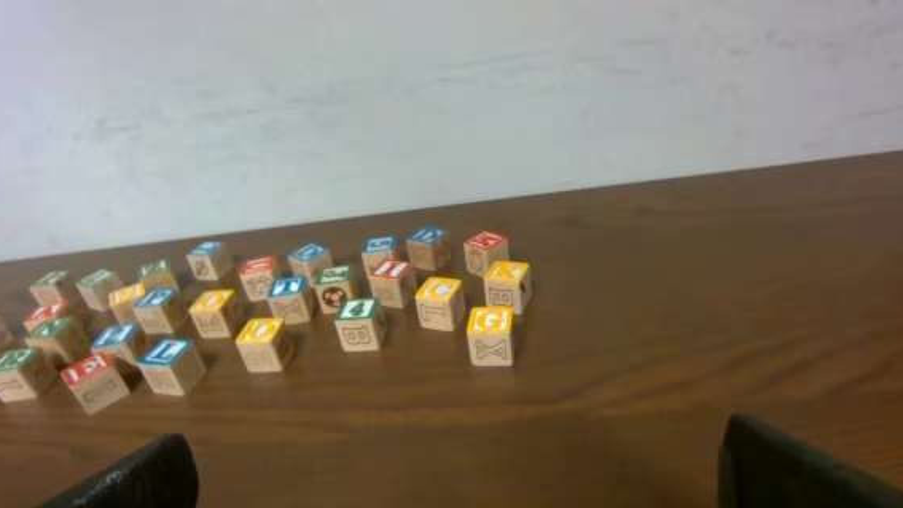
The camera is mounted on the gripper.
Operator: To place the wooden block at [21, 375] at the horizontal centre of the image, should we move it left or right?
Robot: Right.
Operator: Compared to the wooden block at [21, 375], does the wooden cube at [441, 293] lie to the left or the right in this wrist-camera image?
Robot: Right.
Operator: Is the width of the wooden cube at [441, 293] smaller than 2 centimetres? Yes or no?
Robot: No.
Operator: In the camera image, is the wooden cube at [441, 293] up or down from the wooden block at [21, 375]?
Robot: Up.
